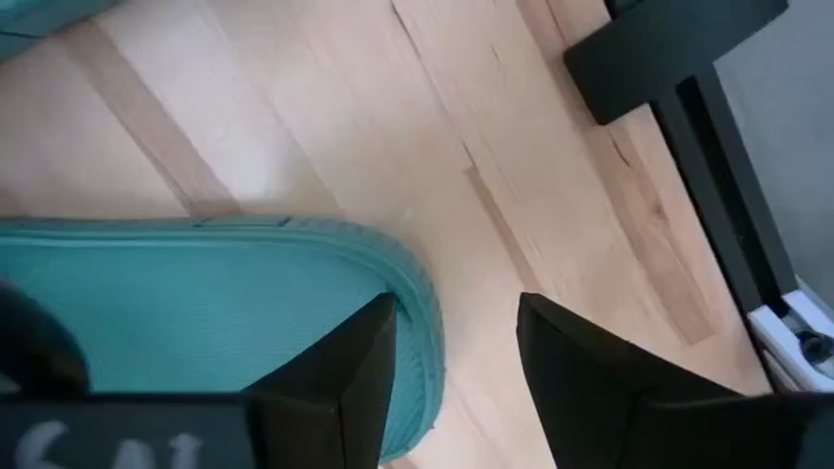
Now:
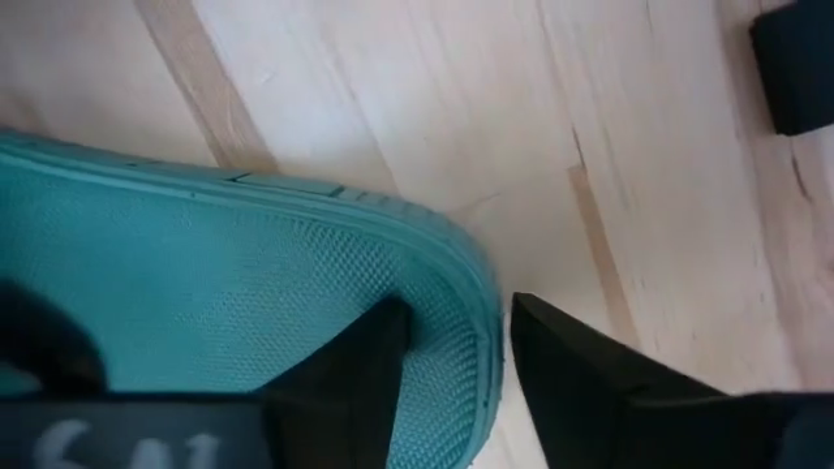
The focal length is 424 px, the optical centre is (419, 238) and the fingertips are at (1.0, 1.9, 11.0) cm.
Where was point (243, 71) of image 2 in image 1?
[198, 134]
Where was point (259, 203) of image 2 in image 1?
[223, 241]
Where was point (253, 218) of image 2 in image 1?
[221, 253]
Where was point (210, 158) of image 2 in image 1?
[184, 206]
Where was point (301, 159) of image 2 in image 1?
[257, 197]
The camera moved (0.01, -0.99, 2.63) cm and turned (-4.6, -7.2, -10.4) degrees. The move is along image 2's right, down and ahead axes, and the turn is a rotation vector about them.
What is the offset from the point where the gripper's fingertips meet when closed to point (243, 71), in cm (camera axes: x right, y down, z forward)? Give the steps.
In image 1: (198, 134)
Lens distortion: small
Corrected for the turn = (198, 134) rotated by (4.6, 7.2, 10.4) degrees = (281, 71)
Parallax in x = 281 - 243 = 38 px
Pixels from centre = 281 - 419 = -138 px
Depth = (focal length * move right - pixels from centre * move ahead) / parallax = (424 * 0.01 - (-138) * 2.63) / 38 = (4.24 - (-362.94)) / 38 = 367.18 / 38 = 9.7 cm
Right of the camera = (x - centre x) * depth / focal length = (243 - 419) * 9.7 / 424 = -4.0 cm
Down from the camera = (y - centre y) * depth / focal length = (71 - 238) * 9.7 / 424 = -3.8 cm
From the fingertips = (right, down, depth) - fingertips = (-4.0, -3.8, 9.7) - (1.0, 1.9, 11.0) = (-5.0, -5.7, -1.3) cm
If I closed now, would that point be between the fingertips? no
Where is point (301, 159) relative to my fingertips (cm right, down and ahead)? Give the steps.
In image 1: (257, 197)
Lens distortion: small
Corrected for the turn = (257, 197) rotated by (4.6, 7.2, 10.4) degrees = (326, 141)
Parallax in x = 326 - 301 = 25 px
Pixels from centre = 326 - 419 = -93 px
Depth = (focal length * move right - pixels from centre * move ahead) / parallax = (424 * 0.01 - (-93) * 2.63) / 25 = (4.24 - (-244.59)) / 25 = 248.83 / 25 = 10.0 cm
Right of the camera = (x - centre x) * depth / focal length = (301 - 419) * 10.0 / 424 = -2.8 cm
Down from the camera = (y - centre y) * depth / focal length = (159 - 238) * 10.0 / 424 = -1.9 cm
From the fingertips = (right, down, depth) - fingertips = (-2.8, -1.9, 10.0) - (1.0, 1.9, 11.0) = (-3.8, -3.8, -1.0) cm
If I closed now, would that point be between the fingertips? no
